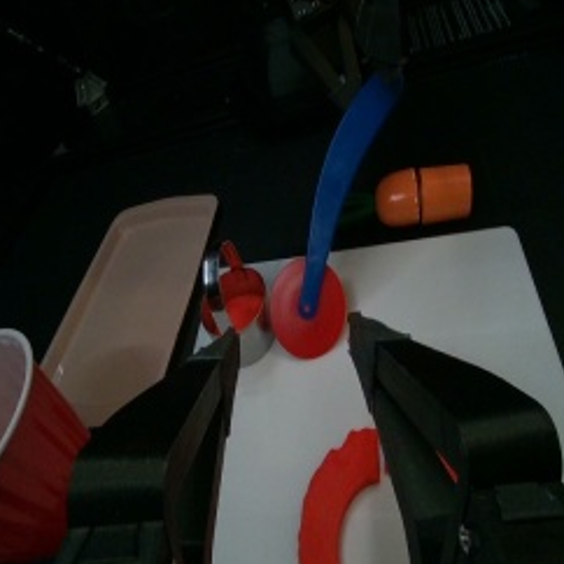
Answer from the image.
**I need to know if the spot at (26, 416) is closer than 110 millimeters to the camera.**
no

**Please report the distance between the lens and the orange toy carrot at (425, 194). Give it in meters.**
approx. 0.30 meters

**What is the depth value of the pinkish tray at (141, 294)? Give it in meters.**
approx. 0.38 meters

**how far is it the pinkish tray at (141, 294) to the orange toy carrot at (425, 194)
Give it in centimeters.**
approx. 29 centimeters

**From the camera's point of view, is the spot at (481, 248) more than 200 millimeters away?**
yes

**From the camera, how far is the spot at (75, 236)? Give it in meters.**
approx. 0.49 meters

